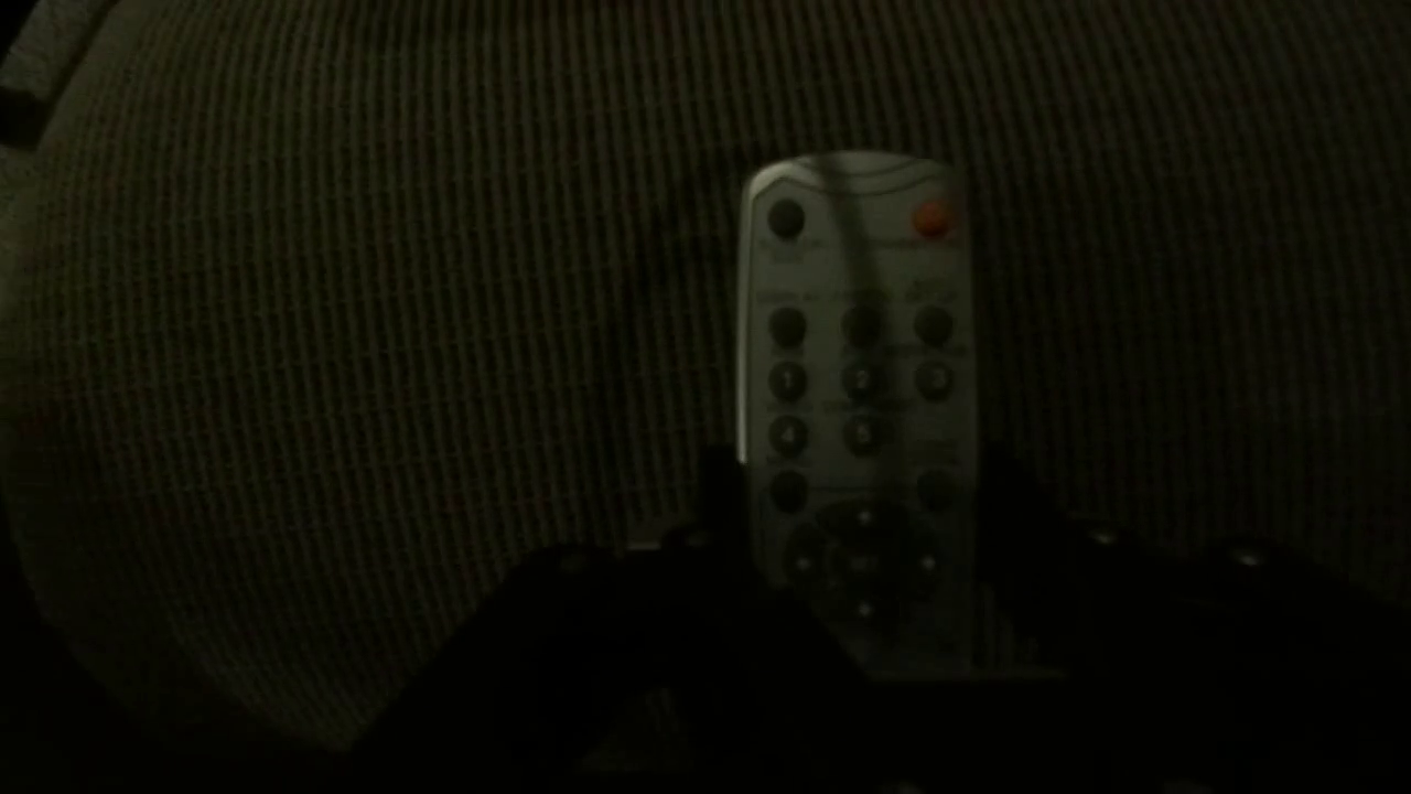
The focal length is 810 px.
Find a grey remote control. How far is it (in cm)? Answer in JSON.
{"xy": [854, 356], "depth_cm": 16.1}
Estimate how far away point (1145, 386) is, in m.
0.204
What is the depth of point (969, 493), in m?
0.158
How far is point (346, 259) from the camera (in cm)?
21.8
